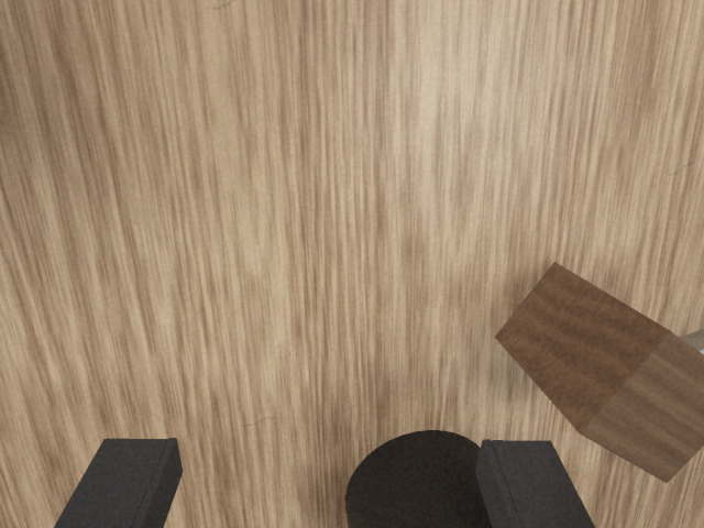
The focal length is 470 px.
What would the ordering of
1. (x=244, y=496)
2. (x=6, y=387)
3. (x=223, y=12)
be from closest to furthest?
(x=223, y=12) < (x=6, y=387) < (x=244, y=496)

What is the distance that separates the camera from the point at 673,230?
0.444ft

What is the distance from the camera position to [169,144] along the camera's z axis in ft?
0.360

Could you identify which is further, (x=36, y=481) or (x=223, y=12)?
(x=36, y=481)

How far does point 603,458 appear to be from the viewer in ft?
0.528

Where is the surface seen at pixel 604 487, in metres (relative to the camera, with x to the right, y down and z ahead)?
(0.089, 0.079, 0.166)

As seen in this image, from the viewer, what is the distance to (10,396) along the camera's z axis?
0.410ft

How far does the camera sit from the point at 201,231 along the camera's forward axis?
0.117 metres

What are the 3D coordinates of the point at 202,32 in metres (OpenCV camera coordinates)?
(-0.033, -0.051, 0.103)

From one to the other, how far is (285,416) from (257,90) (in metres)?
0.090

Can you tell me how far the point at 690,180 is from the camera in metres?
0.131

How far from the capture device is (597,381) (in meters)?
0.101

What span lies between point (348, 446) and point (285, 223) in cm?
7.3

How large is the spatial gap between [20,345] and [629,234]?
16.8 cm

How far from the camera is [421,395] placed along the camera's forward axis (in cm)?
14.2

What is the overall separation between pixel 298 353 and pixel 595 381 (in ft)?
0.244

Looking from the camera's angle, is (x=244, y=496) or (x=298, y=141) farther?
(x=244, y=496)
